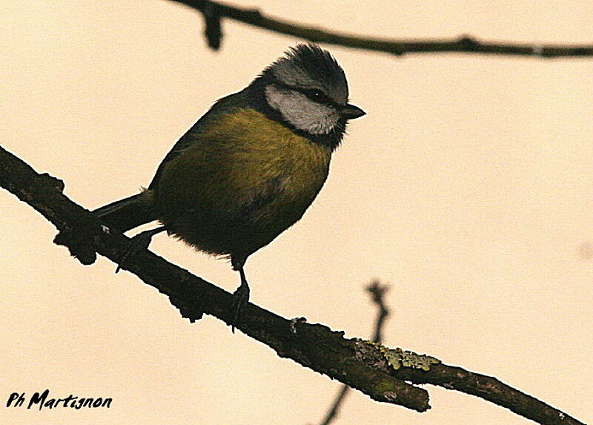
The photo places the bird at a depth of 29.6 centimeters.
